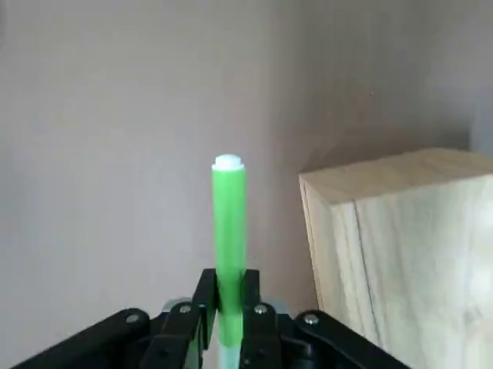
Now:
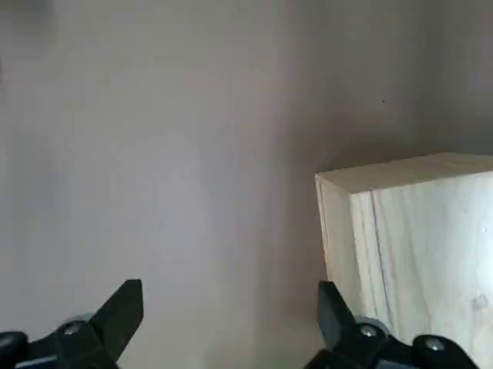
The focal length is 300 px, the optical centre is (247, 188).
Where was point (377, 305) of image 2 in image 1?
[364, 322]
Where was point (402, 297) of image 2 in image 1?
[390, 311]
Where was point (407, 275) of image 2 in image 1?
[394, 288]
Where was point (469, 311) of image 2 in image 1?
[461, 323]
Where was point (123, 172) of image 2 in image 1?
[93, 181]
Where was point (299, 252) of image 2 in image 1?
[284, 257]
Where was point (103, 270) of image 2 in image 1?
[81, 284]
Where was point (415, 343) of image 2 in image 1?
on the gripper
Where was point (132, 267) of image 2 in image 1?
[110, 279]
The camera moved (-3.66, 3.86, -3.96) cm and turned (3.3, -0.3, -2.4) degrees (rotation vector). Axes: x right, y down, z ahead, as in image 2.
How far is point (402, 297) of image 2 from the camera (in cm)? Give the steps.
Match in image 1: (390, 311)
Lens distortion: small
Corrected for the turn = (390, 311) rotated by (-3.3, 0.3, 2.4) degrees = (390, 338)
Shift in y = 338 - 297 = 41 px
Pixels from centre = 338 - 188 = 150 px
Depth = (focal length * move down - pixels from centre * move ahead) / shift = (300 * 3.86 - 150 * (-3.96)) / 41 = (1158 - (-594)) / 41 = 1752 / 41 = 42.7 cm
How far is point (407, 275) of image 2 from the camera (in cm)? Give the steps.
Match in image 1: (394, 288)
Lens distortion: small
Corrected for the turn = (394, 288) rotated by (-3.3, 0.3, 2.4) degrees = (394, 314)
Shift in y = 314 - 275 = 39 px
Pixels from centre = 314 - 188 = 126 px
Depth = (focal length * move down - pixels from centre * move ahead) / shift = (300 * 3.86 - 126 * (-3.96)) / 39 = (1158 - (-498.96)) / 39 = 1656.96 / 39 = 42.5 cm
